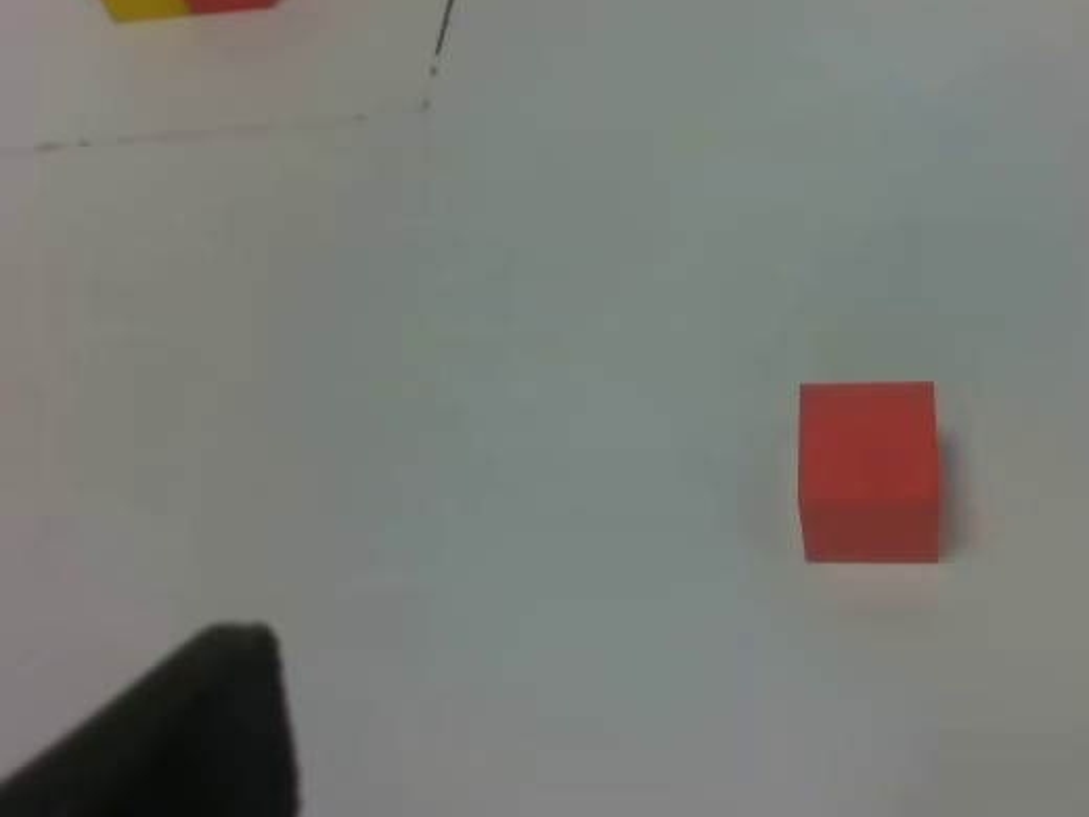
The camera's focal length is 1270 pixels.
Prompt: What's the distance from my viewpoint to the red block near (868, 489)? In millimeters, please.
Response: 364 mm

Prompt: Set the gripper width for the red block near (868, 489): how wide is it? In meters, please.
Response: 0.040 m

